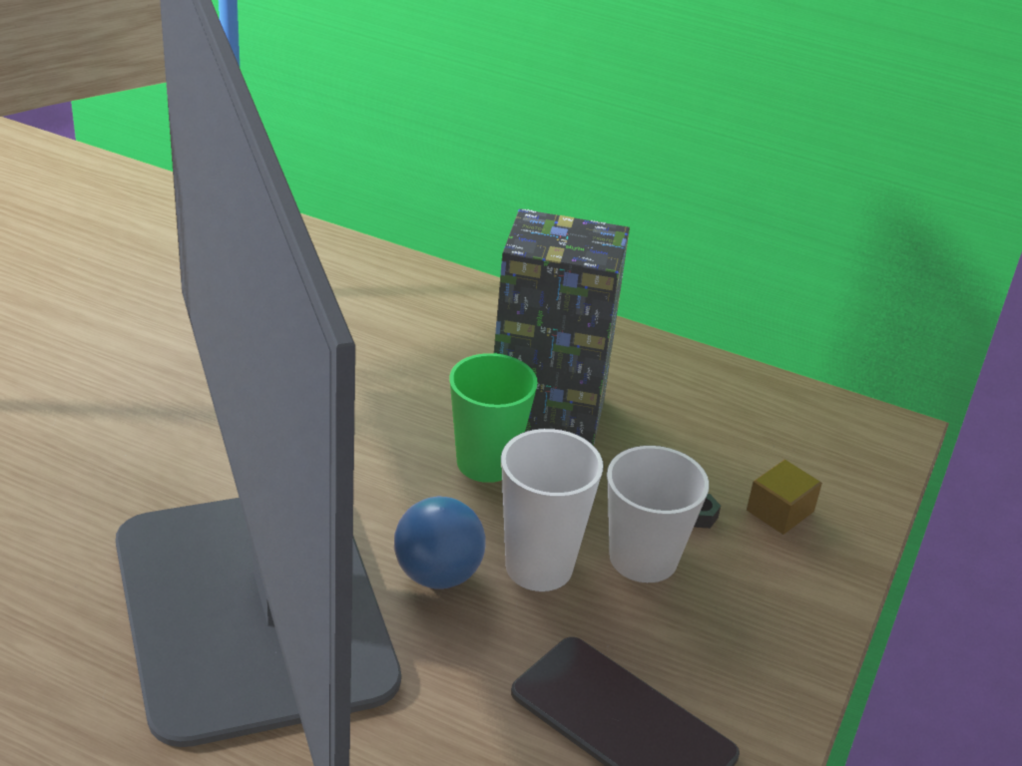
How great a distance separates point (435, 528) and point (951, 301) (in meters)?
0.661

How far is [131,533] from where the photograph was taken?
1.073m

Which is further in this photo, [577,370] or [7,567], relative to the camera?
[577,370]

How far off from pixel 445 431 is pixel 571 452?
0.591 ft

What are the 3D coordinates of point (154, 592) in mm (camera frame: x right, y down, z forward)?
(-252, 148, 1028)

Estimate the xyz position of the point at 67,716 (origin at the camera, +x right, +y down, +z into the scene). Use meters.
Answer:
(-0.289, 0.218, 0.950)

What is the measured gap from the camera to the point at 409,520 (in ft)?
3.403

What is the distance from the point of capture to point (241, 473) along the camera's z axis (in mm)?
950

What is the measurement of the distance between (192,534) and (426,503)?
180 mm

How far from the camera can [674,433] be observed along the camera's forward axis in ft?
4.036

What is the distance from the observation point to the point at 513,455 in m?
1.047

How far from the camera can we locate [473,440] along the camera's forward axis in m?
1.132

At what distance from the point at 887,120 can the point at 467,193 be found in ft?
1.562

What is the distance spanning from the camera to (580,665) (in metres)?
1.007

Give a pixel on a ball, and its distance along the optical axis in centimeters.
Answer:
[439, 543], 102.3 centimeters

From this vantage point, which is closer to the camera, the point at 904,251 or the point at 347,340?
the point at 347,340

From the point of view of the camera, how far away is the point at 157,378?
1235 millimetres

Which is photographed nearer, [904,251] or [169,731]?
[169,731]
